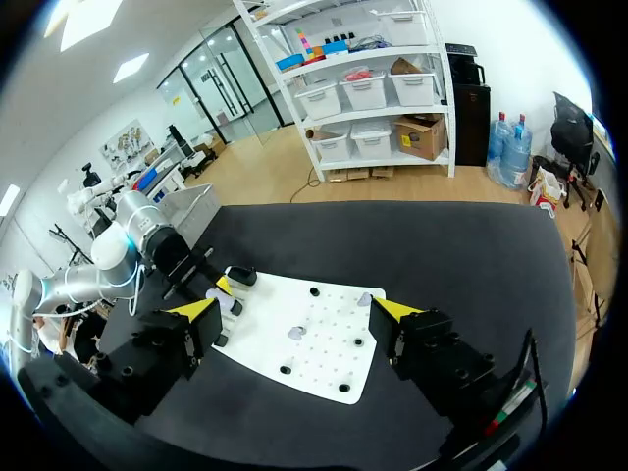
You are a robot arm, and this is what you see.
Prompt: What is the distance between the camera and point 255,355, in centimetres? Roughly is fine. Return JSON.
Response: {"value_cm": 25}

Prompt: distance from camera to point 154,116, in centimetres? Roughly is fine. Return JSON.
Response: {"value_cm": 328}

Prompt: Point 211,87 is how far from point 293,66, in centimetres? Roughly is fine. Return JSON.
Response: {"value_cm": 309}

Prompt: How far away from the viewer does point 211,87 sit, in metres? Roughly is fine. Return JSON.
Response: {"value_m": 3.10}

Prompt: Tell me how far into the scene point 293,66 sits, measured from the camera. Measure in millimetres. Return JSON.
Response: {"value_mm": 1125}

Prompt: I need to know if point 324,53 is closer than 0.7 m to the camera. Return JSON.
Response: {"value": false}

